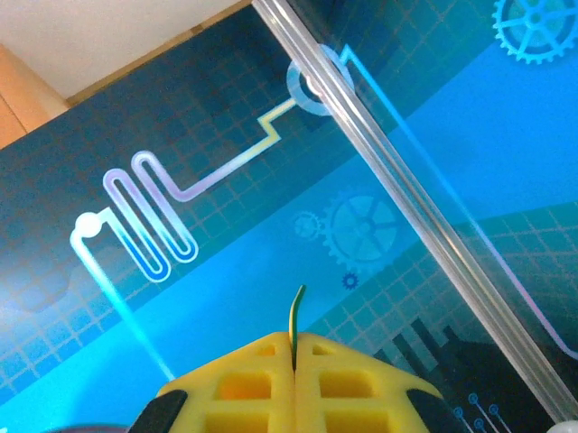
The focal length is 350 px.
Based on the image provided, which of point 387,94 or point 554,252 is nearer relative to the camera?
point 554,252

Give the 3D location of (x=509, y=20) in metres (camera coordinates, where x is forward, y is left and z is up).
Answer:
(0.327, -0.205, 0.187)

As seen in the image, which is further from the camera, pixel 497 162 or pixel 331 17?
pixel 331 17

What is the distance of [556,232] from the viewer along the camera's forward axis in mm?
424

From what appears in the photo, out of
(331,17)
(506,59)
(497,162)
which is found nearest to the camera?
(506,59)

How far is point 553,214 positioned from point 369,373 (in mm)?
455

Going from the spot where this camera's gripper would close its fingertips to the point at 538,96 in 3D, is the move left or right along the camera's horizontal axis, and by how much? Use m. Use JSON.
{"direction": "right", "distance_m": 0.244}

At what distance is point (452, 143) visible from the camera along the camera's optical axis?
0.486 m

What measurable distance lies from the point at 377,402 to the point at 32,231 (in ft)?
2.127

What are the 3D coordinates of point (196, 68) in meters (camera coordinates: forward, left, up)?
(0.613, 0.164, 0.265)

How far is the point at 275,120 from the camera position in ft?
2.042

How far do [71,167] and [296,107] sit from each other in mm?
389

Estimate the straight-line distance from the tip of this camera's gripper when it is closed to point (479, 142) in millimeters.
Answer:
445

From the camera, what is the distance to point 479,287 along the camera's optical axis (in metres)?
0.611

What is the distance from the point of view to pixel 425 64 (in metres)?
0.444

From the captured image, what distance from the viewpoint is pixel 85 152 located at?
0.575 meters

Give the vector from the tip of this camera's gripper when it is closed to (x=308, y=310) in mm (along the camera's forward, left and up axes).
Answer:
(502, -29, -118)

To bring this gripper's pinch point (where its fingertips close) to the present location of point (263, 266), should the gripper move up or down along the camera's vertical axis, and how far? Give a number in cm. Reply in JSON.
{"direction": "down", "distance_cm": 4.3}

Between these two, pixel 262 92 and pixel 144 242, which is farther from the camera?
pixel 262 92

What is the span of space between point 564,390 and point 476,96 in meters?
0.538

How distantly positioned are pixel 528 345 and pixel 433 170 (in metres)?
0.350

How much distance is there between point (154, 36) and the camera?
217.2 centimetres

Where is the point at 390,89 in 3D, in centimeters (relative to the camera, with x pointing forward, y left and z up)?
(52.8, -15.0, 19.6)

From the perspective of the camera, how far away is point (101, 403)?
1.773 ft

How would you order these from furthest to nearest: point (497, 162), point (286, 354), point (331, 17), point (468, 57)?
point (331, 17)
point (497, 162)
point (468, 57)
point (286, 354)

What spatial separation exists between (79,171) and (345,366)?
24.44 inches

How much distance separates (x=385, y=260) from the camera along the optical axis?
0.620m
